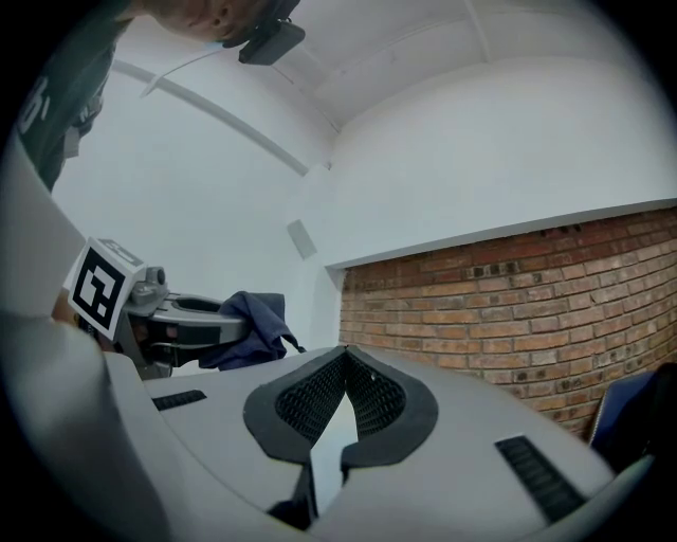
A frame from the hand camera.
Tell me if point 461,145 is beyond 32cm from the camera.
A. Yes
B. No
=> A. Yes
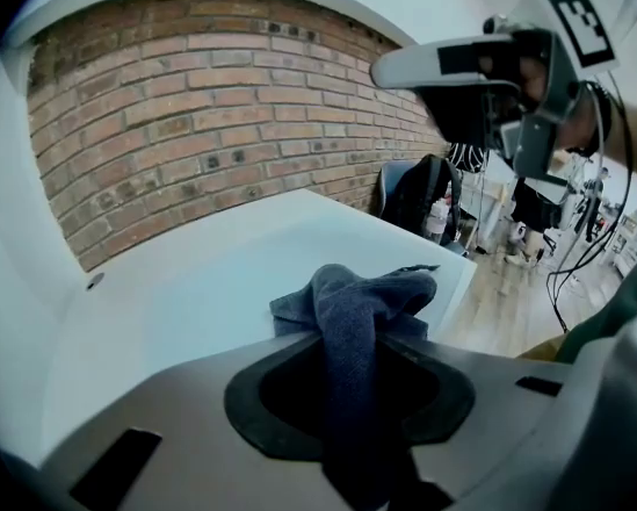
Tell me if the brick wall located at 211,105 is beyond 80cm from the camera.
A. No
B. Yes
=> A. No
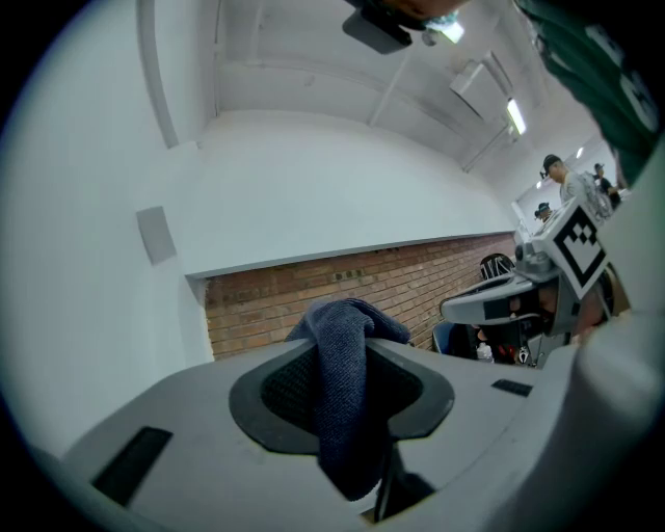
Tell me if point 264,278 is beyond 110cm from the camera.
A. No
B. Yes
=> A. No
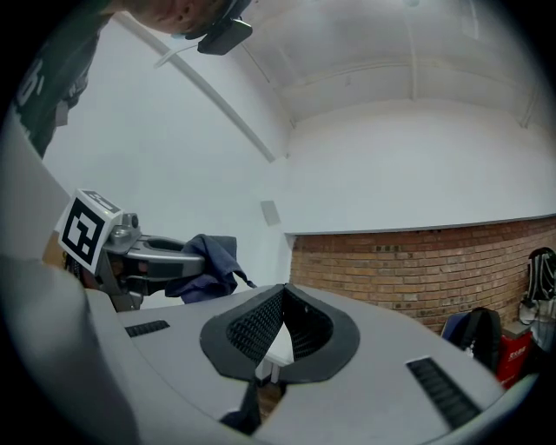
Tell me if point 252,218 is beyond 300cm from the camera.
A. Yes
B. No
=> B. No
